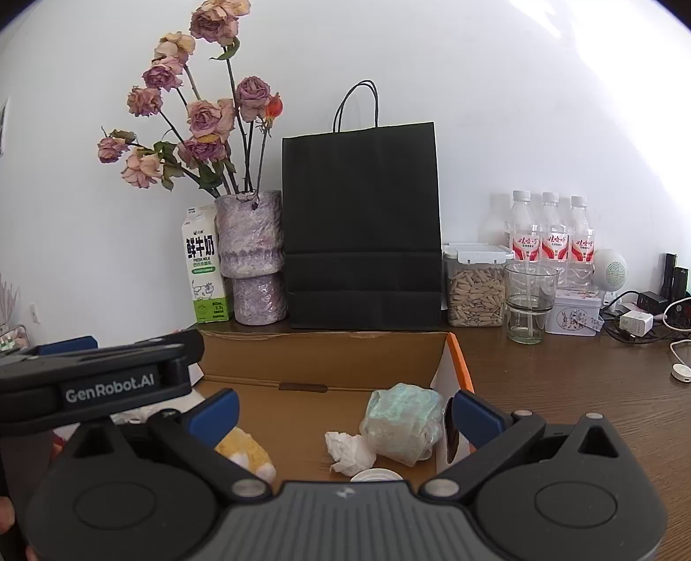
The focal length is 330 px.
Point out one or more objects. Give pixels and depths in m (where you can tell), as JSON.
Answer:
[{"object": "seed jar", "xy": [477, 287], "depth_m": 0.494}, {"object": "white lid", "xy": [375, 475]}, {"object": "glass", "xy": [530, 302]}, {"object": "yellow plush toy", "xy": [243, 452], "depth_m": 0.164}]

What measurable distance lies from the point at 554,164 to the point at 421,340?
471mm

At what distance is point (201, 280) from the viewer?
0.613 metres

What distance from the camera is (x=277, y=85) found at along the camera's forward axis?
0.588 metres

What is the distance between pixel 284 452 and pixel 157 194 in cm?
71.3

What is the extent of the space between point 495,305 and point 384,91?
0.440 metres

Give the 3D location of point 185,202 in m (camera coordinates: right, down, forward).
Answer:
(-0.373, -0.191, 0.694)

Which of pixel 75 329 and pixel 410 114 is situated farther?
pixel 75 329

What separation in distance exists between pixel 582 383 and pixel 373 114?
55.3 cm

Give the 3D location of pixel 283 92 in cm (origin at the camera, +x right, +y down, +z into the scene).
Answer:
(-12.5, -38.9, 58.9)

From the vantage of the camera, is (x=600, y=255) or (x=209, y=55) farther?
(x=209, y=55)

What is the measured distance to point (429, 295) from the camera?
1.662 feet

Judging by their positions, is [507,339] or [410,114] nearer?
[507,339]

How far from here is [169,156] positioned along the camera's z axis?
1.697ft

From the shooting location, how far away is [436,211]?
1.544 feet

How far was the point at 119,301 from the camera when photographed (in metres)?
0.818

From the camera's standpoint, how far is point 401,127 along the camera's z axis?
466 mm

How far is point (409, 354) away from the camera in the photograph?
33.5 centimetres
